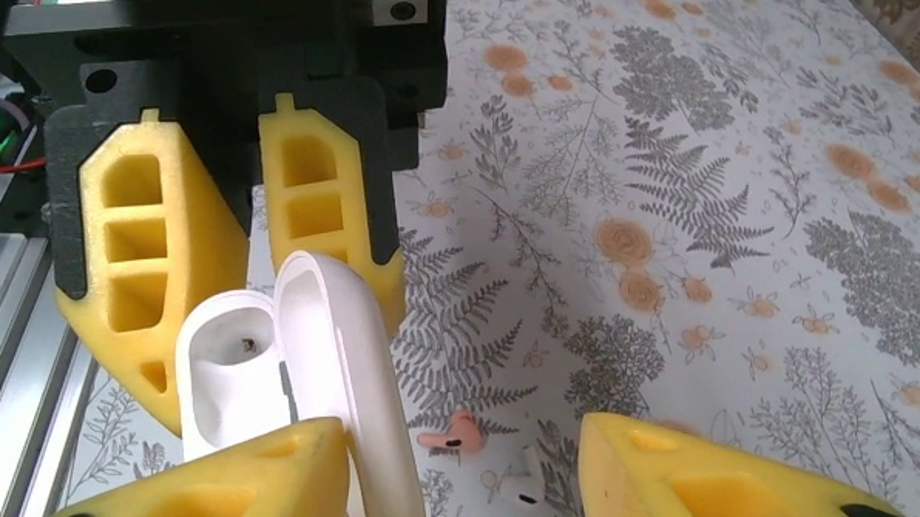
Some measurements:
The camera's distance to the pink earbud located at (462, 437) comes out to 30.5 cm.
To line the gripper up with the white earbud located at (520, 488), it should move 3.2 cm right and 18.3 cm down.
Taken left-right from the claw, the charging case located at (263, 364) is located 3.7 cm left.
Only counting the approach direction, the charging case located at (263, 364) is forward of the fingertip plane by 2.0 cm.
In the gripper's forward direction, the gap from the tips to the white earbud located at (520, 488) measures 14.7 cm.
